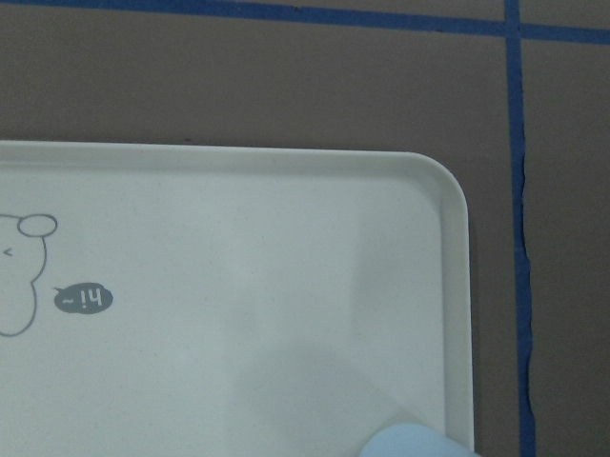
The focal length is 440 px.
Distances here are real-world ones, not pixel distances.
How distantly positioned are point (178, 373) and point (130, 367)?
25mm

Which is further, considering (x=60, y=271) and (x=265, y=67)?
(x=265, y=67)

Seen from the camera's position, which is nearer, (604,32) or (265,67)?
(265,67)

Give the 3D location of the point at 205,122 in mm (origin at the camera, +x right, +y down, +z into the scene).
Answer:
(-55, -60, 244)

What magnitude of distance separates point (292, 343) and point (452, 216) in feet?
0.378

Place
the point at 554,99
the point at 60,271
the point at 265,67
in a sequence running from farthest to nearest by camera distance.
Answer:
the point at 554,99 > the point at 265,67 > the point at 60,271

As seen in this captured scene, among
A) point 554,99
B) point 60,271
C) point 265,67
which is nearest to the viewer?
point 60,271

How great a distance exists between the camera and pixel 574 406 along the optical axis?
0.849 feet

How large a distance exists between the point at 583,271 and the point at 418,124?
0.133m

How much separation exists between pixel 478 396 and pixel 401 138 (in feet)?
0.507

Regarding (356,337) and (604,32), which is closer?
(356,337)

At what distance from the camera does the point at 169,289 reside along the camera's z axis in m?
0.235

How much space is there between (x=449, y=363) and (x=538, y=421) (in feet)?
0.214

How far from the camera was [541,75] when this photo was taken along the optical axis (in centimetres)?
27.1

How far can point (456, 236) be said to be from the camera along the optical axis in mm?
253

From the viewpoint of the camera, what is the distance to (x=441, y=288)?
0.829 ft

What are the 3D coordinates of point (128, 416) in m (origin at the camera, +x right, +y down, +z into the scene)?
(-0.091, 0.096, 0.228)

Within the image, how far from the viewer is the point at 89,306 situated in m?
0.229

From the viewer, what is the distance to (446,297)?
25.2cm

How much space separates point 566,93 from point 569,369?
16.7cm

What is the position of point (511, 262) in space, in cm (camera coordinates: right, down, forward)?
(12.1, 1.8, 26.0)

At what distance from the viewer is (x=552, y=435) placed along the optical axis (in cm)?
25.6

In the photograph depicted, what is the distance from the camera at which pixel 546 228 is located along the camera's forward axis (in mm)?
264
